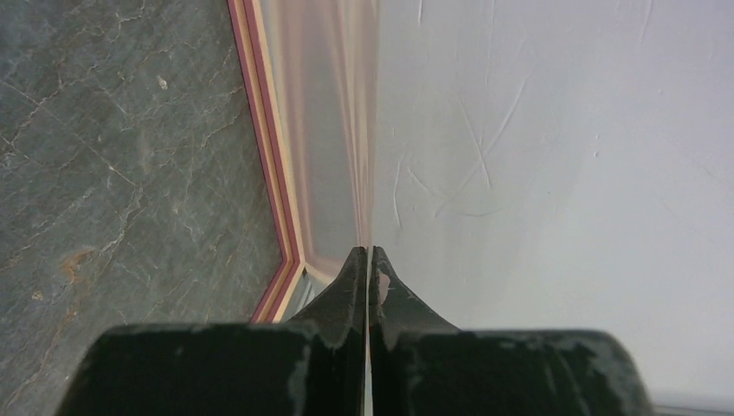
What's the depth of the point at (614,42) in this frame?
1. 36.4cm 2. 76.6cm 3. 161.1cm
1. 36.4cm
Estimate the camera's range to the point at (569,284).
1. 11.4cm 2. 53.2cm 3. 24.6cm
2. 53.2cm
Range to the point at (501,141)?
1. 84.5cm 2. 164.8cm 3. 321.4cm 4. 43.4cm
4. 43.4cm
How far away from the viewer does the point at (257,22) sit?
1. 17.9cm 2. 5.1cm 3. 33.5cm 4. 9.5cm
3. 33.5cm
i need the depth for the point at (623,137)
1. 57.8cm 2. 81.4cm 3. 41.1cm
3. 41.1cm
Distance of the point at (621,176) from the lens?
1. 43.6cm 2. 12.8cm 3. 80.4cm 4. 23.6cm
1. 43.6cm
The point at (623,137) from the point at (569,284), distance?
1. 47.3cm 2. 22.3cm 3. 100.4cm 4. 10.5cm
2. 22.3cm
